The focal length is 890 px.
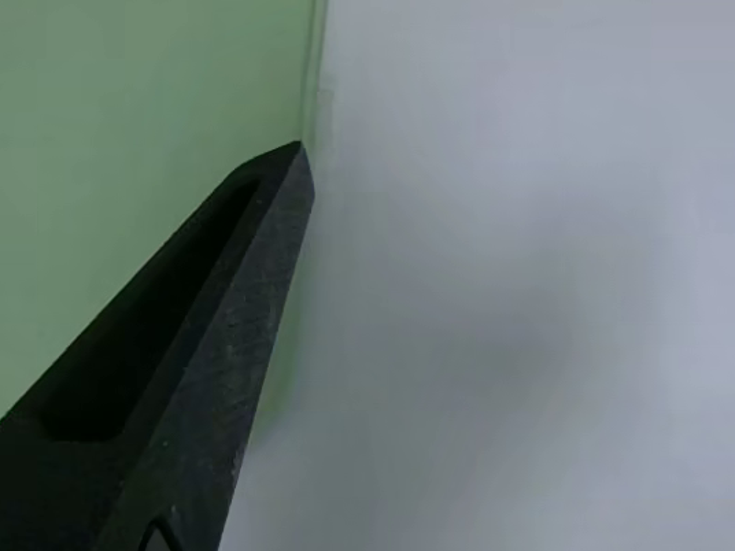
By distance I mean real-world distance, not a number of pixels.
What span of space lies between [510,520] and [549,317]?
0.219ft

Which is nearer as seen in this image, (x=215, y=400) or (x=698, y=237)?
(x=215, y=400)

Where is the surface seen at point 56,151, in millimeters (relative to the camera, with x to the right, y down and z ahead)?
(-108, -45, 347)

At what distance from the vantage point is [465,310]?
306 mm

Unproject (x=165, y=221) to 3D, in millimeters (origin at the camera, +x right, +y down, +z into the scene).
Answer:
(-68, -20, 333)

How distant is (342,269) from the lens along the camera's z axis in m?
0.32

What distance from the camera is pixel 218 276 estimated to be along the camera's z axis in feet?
0.32

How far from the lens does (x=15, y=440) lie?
8.1 cm

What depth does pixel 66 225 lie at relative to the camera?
13.35 inches

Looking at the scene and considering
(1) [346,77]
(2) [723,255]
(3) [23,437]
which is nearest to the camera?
(3) [23,437]

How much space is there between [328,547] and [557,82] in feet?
0.58

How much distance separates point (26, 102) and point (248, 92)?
80mm

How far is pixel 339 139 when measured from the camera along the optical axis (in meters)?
0.33

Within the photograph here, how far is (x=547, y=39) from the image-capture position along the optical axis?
32.5 cm

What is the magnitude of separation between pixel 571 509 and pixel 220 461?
0.696ft

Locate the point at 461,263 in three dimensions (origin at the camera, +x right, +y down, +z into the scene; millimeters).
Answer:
(33, -4, 310)

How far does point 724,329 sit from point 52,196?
0.24m

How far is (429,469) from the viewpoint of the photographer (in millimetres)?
296

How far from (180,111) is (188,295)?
0.26m

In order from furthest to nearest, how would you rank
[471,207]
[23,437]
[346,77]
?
1. [346,77]
2. [471,207]
3. [23,437]

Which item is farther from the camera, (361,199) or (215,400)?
(361,199)

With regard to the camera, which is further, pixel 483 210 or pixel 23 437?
pixel 483 210

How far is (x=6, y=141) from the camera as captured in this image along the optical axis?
351mm
